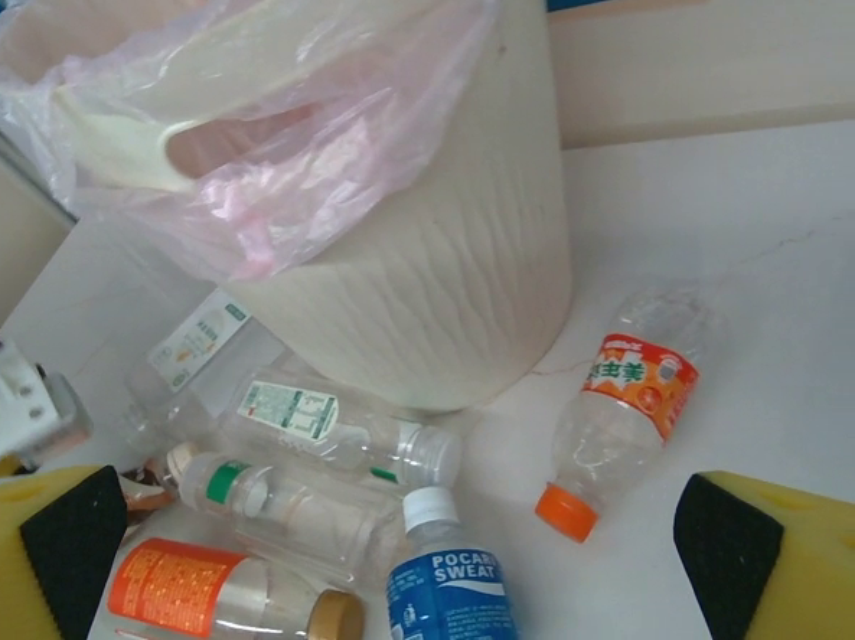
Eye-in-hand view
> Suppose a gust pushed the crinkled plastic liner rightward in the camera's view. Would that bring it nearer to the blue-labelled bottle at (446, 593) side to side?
yes
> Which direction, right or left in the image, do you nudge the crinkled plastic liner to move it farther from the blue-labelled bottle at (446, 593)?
left
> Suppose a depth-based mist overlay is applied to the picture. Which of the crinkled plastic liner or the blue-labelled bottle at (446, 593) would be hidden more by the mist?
the blue-labelled bottle
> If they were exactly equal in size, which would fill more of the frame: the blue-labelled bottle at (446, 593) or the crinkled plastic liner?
the crinkled plastic liner
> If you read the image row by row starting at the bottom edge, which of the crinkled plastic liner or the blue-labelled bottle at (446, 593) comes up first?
the blue-labelled bottle
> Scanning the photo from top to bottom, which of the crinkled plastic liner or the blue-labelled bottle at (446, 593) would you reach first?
the crinkled plastic liner
